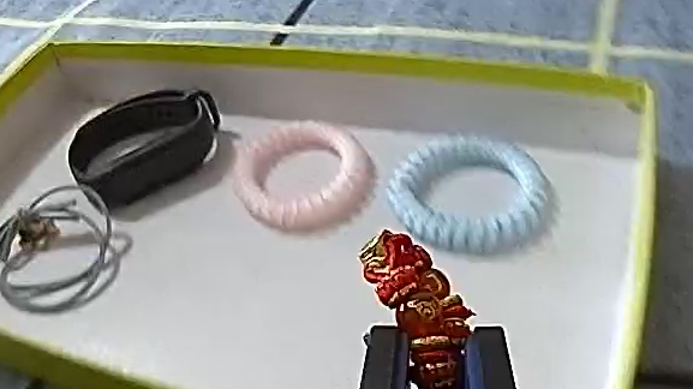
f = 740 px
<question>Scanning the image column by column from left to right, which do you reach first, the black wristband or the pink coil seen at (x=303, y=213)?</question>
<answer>the black wristband</answer>
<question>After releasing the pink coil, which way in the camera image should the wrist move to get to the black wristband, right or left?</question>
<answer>left</answer>
